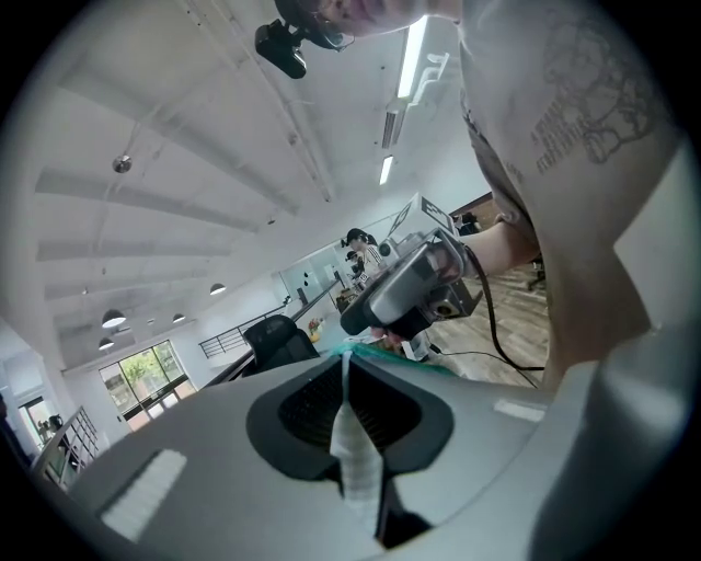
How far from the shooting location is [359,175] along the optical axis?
444.4cm

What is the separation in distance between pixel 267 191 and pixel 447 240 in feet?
14.220

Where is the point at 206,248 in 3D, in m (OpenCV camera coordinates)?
(-4.511, -0.967, 4.333)

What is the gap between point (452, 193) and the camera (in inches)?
144.59

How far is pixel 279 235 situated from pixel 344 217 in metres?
2.228

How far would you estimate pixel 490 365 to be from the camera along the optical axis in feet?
3.543

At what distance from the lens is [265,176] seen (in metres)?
3.020

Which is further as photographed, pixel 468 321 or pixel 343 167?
pixel 343 167

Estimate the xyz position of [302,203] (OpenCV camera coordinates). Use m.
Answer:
(-1.420, -2.418, 4.966)

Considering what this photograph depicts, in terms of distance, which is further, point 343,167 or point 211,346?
point 211,346

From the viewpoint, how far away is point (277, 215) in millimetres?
5022

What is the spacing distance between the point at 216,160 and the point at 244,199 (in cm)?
167.9

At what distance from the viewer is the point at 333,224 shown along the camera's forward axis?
204.14 inches

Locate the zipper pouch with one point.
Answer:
[354,449]

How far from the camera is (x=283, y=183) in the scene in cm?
353.0

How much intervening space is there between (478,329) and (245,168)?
14.551 ft

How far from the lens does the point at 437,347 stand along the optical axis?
63.28 inches

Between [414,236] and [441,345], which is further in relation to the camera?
[441,345]
